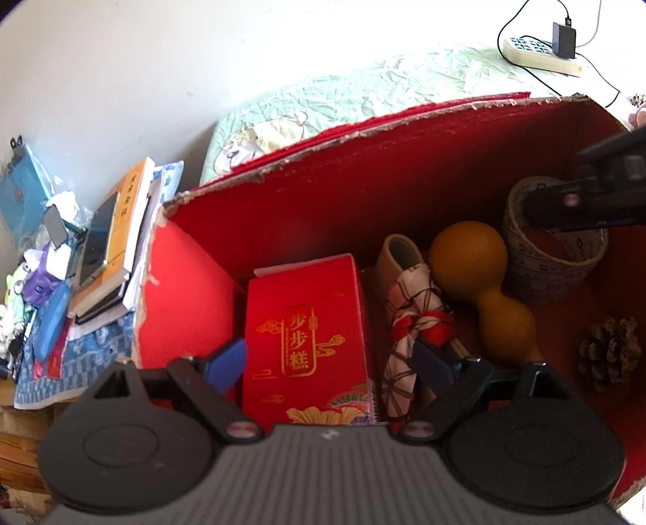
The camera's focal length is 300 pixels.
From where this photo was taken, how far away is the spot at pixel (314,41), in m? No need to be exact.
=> 0.43
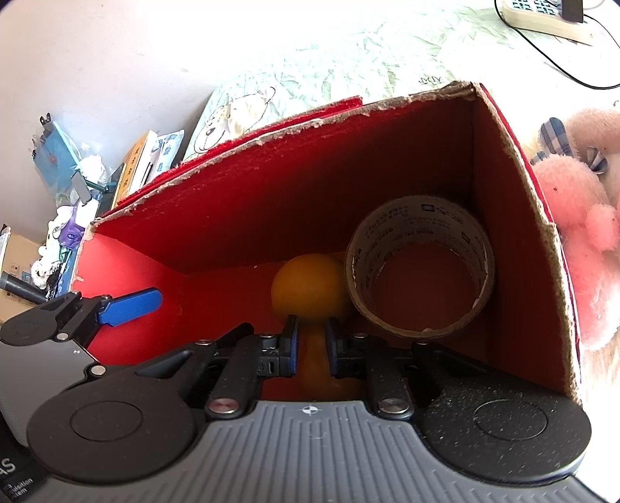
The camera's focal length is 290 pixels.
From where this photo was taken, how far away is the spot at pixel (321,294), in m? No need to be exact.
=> 0.16
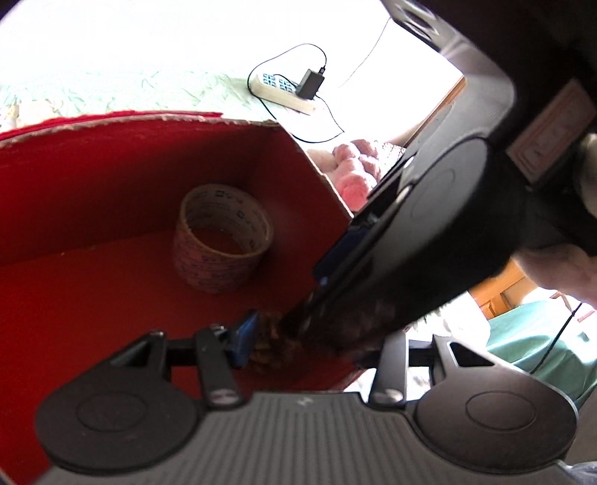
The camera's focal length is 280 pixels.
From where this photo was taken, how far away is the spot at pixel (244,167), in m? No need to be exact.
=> 0.24
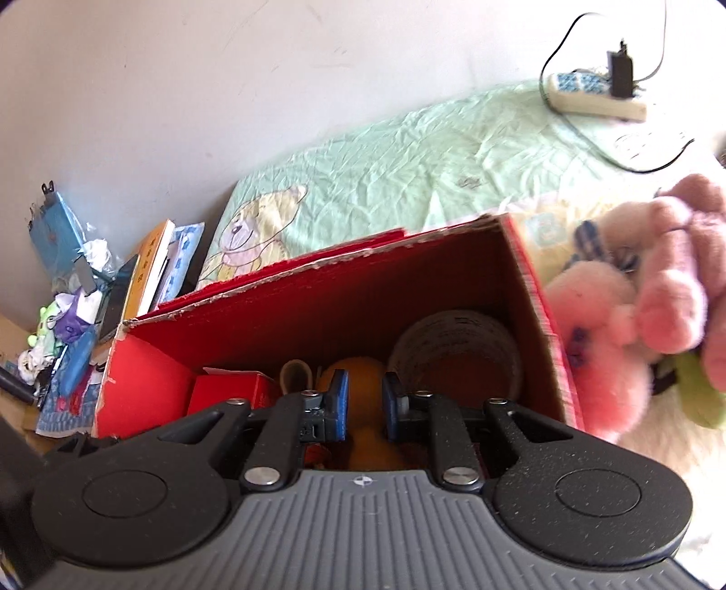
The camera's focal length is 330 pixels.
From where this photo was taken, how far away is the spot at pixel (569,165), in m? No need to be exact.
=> 0.32
